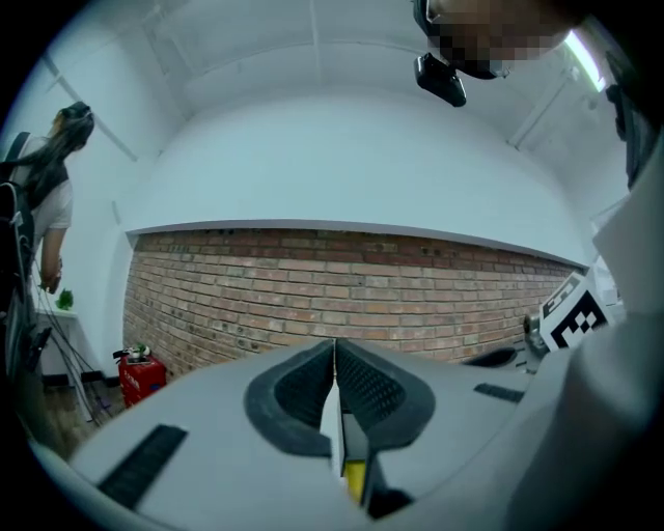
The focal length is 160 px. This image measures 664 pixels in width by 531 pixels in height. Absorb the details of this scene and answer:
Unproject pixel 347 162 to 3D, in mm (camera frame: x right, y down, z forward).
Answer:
(75, -522, 714)

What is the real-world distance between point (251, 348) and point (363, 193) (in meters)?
0.889

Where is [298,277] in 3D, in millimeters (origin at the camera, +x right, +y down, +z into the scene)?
(-159, 61, 721)

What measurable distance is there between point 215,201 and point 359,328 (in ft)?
3.168

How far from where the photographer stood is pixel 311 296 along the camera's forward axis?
69.7cm

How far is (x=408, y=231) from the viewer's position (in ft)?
2.177

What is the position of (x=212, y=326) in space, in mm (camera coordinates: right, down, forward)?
(-625, 322, 667)

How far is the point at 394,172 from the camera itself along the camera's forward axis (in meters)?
0.694

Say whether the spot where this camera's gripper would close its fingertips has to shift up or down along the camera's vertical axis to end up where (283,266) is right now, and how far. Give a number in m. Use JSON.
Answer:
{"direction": "up", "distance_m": 0.045}

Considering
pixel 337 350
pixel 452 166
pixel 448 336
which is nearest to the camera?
pixel 337 350

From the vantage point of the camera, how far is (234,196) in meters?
0.687

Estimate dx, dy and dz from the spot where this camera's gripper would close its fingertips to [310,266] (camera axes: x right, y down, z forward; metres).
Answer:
(-0.110, -0.046, 0.623)

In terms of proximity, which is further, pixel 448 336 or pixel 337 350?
pixel 448 336

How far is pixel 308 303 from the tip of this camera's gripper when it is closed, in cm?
60.2

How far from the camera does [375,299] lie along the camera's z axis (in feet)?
2.242

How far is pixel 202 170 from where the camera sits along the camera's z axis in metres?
0.764

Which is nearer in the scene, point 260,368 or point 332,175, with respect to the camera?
point 260,368

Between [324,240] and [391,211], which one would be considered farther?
[324,240]

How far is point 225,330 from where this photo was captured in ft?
2.170

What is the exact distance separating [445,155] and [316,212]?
91.6 centimetres

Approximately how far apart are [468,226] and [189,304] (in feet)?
5.072

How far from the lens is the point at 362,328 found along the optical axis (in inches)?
25.69

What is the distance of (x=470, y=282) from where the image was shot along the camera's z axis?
67.9 cm

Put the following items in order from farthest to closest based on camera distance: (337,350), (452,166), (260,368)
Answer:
(452,166) → (337,350) → (260,368)

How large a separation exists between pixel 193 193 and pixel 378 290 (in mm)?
1193

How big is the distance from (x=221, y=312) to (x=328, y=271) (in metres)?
0.590

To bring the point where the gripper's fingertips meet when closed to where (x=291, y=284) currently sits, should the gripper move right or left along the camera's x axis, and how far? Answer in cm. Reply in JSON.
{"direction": "left", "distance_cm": 20.0}
